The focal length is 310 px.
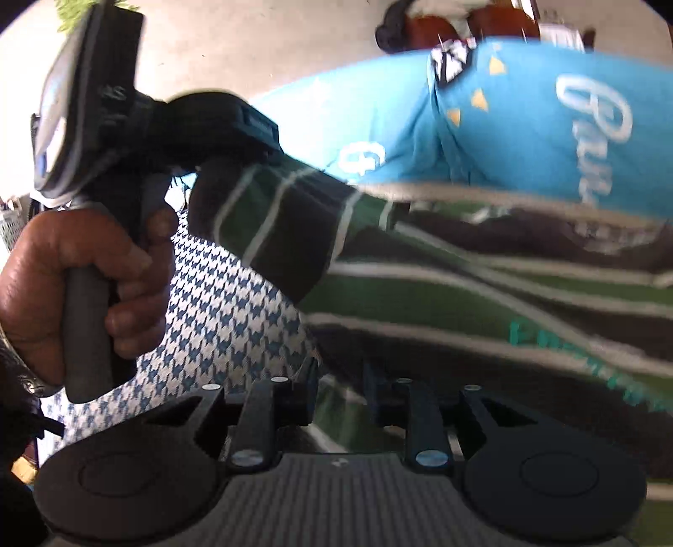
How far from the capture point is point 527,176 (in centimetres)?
27.2

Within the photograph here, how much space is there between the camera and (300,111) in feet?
1.392

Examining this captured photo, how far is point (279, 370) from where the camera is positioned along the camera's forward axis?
8.60 inches

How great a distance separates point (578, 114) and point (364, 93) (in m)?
0.265

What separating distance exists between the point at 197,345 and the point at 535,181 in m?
0.379

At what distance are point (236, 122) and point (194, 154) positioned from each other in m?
0.030

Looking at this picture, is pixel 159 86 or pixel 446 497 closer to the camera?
pixel 446 497

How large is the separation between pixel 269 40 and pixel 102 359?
4.834ft

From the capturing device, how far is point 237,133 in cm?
12.7

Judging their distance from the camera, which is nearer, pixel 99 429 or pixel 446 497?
pixel 446 497

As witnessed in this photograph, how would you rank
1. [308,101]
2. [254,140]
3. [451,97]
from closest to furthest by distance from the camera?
[254,140] < [451,97] < [308,101]

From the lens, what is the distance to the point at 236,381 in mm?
223

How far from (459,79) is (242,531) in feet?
1.284

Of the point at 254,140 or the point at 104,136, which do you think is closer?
the point at 104,136

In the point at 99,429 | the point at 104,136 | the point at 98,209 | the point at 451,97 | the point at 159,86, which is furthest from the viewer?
the point at 159,86

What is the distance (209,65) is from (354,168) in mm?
1052

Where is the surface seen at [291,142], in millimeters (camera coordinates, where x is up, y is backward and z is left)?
(240, -458, 76)

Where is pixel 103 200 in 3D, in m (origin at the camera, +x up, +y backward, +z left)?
(0.043, -0.113, 0.111)

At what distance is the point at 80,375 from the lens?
0.112 m

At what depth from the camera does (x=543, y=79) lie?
215mm

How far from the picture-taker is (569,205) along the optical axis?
24.7 cm

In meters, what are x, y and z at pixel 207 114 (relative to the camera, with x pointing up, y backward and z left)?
(0.078, -0.114, 0.058)

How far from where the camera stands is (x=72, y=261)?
9.9 cm
